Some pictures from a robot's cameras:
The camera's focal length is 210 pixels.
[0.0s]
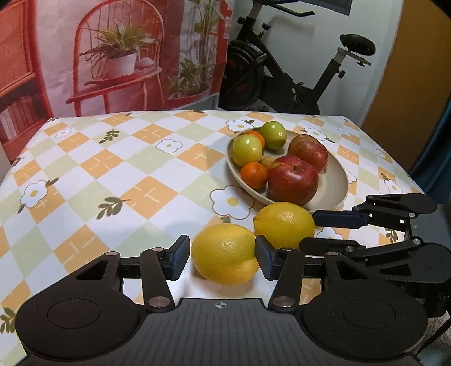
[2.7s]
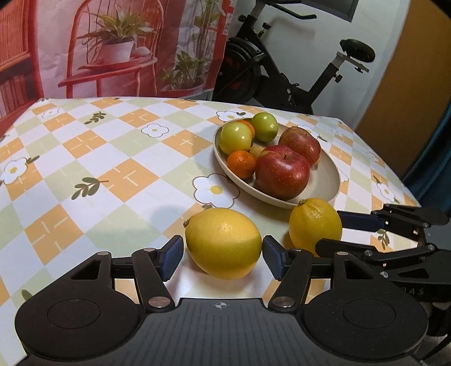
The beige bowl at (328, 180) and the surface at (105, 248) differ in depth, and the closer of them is the surface at (105, 248).
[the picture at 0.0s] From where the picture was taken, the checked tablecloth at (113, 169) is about 282 mm away.
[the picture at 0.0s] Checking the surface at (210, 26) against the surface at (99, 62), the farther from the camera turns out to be the surface at (210, 26).
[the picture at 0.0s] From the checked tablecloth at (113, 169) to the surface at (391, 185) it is 530 mm.
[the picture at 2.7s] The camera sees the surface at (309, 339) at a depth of 41 mm.
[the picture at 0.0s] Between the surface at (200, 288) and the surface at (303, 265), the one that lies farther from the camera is the surface at (200, 288).
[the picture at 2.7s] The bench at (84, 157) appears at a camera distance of 239 mm.
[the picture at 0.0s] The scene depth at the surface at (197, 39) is 868 mm.
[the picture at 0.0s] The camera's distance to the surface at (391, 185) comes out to 348 mm.
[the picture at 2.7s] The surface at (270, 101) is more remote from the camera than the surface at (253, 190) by 1010 mm.
